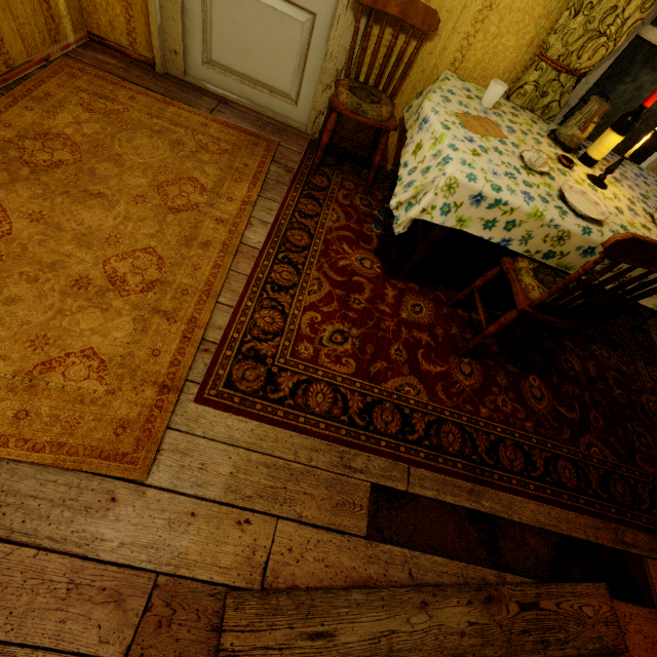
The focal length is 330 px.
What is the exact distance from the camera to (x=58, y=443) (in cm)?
129

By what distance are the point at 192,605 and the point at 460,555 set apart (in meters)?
1.19

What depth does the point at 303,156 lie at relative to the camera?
274cm

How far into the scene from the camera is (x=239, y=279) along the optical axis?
1949 millimetres

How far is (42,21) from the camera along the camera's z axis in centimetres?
225

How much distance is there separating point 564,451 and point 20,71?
4.33m

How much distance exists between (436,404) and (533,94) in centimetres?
228

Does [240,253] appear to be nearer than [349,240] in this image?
Yes

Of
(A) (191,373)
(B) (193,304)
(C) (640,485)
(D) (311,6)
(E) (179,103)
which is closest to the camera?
(A) (191,373)

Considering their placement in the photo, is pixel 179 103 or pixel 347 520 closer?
pixel 347 520

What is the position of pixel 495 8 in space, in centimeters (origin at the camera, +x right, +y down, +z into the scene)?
(107, -205, 210)

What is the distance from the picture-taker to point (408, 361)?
2012 millimetres

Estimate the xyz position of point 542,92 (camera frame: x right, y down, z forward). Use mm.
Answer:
(1499, -1650, 2301)

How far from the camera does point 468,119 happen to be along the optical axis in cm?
195

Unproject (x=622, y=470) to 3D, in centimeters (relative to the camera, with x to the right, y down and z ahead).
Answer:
(188, 91, 210)

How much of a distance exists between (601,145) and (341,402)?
7.49 ft

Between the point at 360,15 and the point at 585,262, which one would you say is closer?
the point at 585,262

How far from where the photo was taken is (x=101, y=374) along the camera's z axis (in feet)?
4.78

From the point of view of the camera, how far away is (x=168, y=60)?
105 inches

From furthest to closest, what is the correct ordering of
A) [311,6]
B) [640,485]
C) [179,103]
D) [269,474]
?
[179,103]
[311,6]
[640,485]
[269,474]

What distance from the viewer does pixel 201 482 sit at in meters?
1.38

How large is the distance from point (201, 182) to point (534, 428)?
2.69m

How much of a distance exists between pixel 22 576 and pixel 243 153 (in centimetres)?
262
